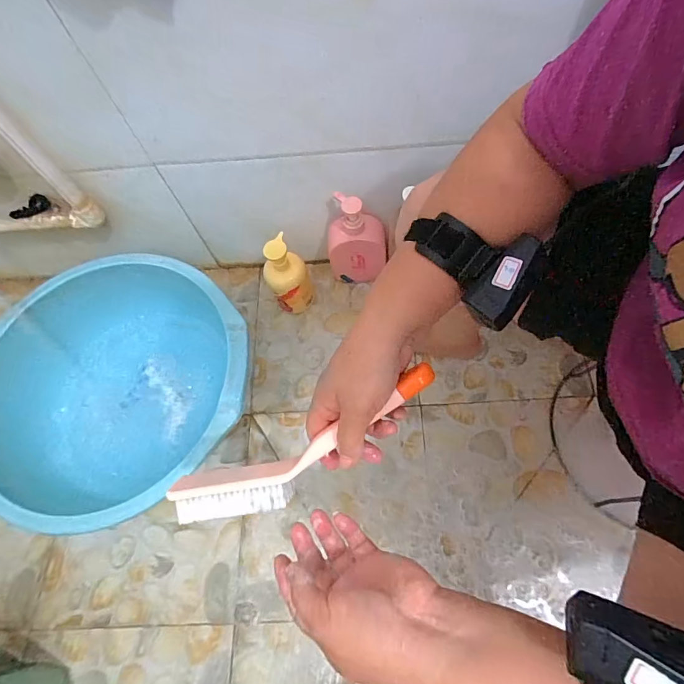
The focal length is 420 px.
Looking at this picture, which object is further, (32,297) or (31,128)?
(32,297)

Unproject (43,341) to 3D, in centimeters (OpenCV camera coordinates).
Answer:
(-48.1, -0.7, 69.7)

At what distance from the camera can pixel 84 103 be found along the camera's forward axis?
1.669 ft

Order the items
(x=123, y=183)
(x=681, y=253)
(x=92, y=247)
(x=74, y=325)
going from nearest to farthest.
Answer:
(x=681, y=253), (x=123, y=183), (x=74, y=325), (x=92, y=247)

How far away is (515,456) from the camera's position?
2.320ft

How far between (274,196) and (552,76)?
0.498 metres

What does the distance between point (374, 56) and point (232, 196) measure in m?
0.326

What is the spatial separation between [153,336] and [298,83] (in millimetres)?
521

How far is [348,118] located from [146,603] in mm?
772

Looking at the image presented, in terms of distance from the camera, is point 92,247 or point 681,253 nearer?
point 681,253

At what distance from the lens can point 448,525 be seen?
2.227ft

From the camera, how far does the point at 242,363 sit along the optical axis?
615 mm

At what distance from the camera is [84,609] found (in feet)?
2.272

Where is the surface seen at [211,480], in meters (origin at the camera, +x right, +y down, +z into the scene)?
(-0.106, 0.109, 0.360)

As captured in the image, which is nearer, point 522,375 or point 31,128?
point 31,128

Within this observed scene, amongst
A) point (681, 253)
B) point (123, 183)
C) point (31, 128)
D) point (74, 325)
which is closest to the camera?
point (681, 253)

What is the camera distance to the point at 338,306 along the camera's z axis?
83.9 cm

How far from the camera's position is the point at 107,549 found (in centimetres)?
72.2

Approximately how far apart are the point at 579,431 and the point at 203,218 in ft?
2.435

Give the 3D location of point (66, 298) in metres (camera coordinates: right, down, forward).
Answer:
(-0.450, -0.077, 0.698)

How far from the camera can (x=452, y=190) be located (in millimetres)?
303

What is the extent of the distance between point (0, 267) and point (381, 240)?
0.792 metres

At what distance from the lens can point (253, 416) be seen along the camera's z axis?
0.776 metres
